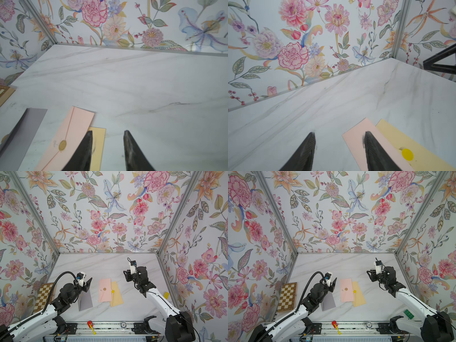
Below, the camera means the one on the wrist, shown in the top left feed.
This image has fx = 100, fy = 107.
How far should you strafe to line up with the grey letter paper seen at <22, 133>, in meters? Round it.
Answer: For the grey letter paper seen at <22, 133>: 0.31 m left.
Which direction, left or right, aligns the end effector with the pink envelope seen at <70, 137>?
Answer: Left, I think.
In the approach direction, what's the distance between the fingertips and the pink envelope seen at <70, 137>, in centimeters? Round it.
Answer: 13 cm ahead.
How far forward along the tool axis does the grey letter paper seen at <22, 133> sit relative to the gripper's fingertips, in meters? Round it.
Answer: 0.17 m along the approach axis.
